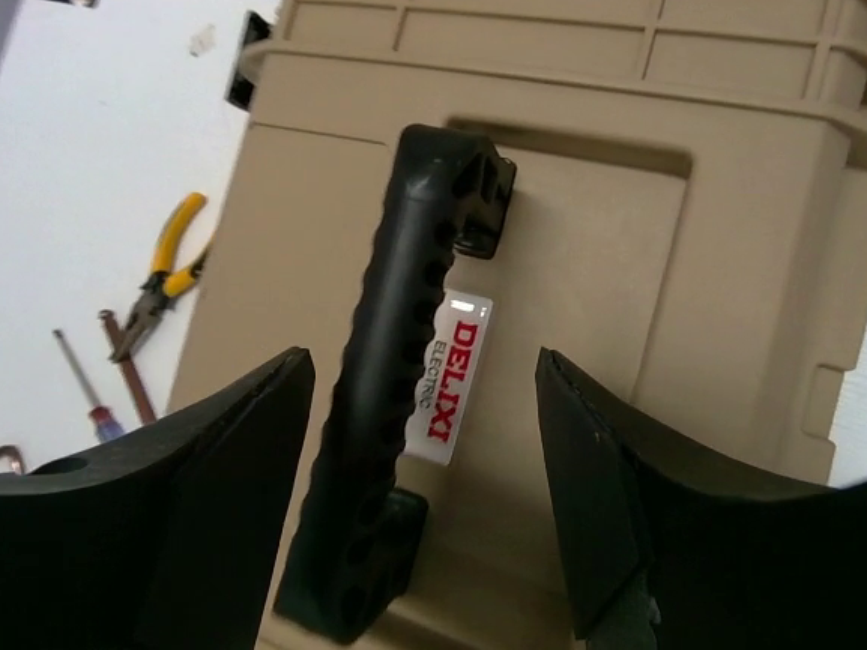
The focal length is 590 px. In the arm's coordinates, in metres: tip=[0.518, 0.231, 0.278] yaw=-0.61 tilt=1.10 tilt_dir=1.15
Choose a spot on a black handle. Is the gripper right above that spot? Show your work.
Black handle: at (450, 188)
Where the gripper would land: (488, 374)
Error right in the image ≈ 0.006 m, ignoring height (the point only appears left of the landing spot because of the viewpoint)
Error up in the image ≈ 0.047 m
Image right, in the arm's axes = (cos(yaw), sin(yaw)) = (cos(-0.61), sin(-0.61)) = (0.820, -0.573)
Image up, in the arm's axes = (-sin(yaw), cos(yaw)) = (0.573, 0.820)
Move = error right · image right + error up · image up = 0.006 · (0.820, -0.573) + 0.047 · (0.573, 0.820) = (0.032, 0.035) m
New position = tip + move = (0.518, 0.231) + (0.032, 0.035) = (0.550, 0.266) m
Distance to move = √(0.032² + 0.035²) = 0.047 m
Lined up (within 0.02 m)? 0.047 ≥ 0.02, so no
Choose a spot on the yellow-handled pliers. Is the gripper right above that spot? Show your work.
Yellow-handled pliers: at (166, 285)
Where the gripper would land: (488, 374)
Error right in the image ≈ -0.333 m
Error up in the image ≈ 0.085 m
Image right, in the arm's axes = (cos(yaw), sin(yaw)) = (cos(-0.61), sin(-0.61)) = (0.820, -0.573)
Image up, in the arm's axes = (-sin(yaw), cos(yaw)) = (0.573, 0.820)
Move = error right · image right + error up · image up = -0.333 · (0.820, -0.573) + 0.085 · (0.573, 0.820) = (-0.224, 0.261) m
New position = tip + move = (0.518, 0.231) + (-0.224, 0.261) = (0.294, 0.492) m
Distance to move = √((-0.224)² + 0.261²) = 0.344 m
Lined up (within 0.02 m)? 0.344 ≥ 0.02, so no
